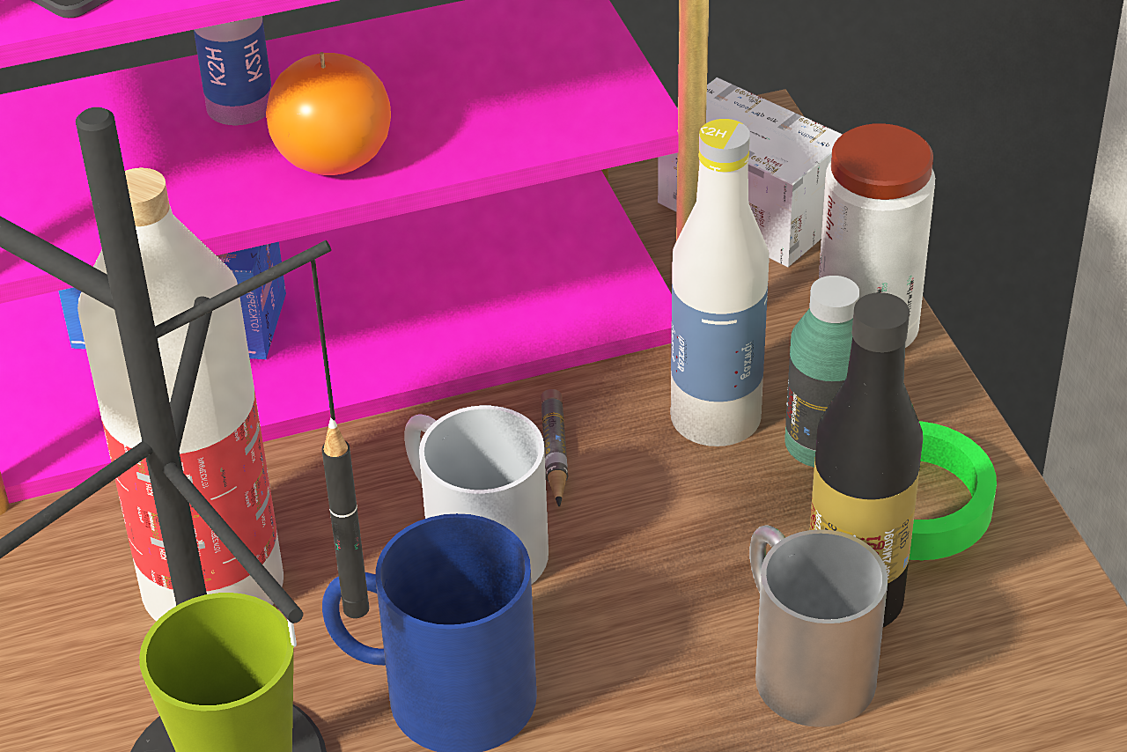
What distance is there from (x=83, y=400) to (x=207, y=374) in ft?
0.973

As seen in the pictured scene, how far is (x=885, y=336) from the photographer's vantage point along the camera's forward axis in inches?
48.28

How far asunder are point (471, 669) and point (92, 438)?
36.4 cm

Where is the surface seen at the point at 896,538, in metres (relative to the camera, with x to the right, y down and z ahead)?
(0.193, 0.094, 1.320)

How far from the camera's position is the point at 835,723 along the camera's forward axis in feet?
4.320

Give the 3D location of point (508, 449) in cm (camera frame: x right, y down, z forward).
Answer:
(-3.4, 4.5, 140.4)

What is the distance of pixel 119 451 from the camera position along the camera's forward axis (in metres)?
1.289

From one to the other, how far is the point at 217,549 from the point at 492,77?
37.3 cm

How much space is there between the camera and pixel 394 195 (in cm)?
140.5

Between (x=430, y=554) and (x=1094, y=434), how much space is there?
3.110 feet

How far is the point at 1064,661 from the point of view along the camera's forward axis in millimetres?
1349

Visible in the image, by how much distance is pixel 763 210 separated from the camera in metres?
1.601

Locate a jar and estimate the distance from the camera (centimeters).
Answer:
(880, 213), 145.4 centimeters

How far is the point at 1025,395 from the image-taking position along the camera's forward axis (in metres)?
2.398

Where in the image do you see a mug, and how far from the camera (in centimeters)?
[453,663], 125.3 centimeters

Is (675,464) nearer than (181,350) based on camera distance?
No

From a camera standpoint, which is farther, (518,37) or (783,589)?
(518,37)

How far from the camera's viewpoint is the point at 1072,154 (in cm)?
270.0

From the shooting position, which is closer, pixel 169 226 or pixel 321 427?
pixel 169 226
